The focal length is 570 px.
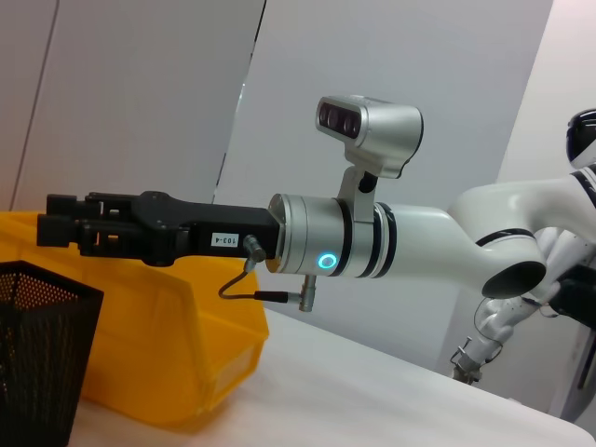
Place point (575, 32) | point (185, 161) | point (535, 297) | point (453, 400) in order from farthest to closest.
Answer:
point (575, 32) → point (535, 297) → point (185, 161) → point (453, 400)

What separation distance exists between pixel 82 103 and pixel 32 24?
0.097 m

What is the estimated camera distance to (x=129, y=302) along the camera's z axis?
0.431 meters

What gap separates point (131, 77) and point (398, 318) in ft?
1.655

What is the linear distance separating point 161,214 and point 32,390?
5.46 inches

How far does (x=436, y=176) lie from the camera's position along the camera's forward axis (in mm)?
823

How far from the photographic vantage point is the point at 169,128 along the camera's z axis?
2.369 feet

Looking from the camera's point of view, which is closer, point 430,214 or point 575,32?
point 430,214

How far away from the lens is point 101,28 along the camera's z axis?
0.555 m

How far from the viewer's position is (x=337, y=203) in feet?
1.525

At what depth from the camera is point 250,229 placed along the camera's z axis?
42.6 centimetres

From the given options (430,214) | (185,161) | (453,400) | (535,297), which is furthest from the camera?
(535,297)

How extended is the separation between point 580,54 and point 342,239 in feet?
7.514

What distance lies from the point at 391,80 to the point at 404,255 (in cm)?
42.8

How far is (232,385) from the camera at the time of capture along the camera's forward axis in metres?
0.479

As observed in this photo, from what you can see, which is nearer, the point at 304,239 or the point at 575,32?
the point at 304,239

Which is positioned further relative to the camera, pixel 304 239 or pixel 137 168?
pixel 137 168

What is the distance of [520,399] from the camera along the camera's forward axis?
2474 millimetres

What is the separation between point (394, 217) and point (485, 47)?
44.4 centimetres

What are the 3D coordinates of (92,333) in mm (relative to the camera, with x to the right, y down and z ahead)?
(-129, 70, 371)

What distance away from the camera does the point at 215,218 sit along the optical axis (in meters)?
0.418

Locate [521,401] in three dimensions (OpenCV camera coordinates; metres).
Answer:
(0.990, 0.763, 2.478)

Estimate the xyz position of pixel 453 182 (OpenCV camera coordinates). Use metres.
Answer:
(0.231, -0.063, 0.818)
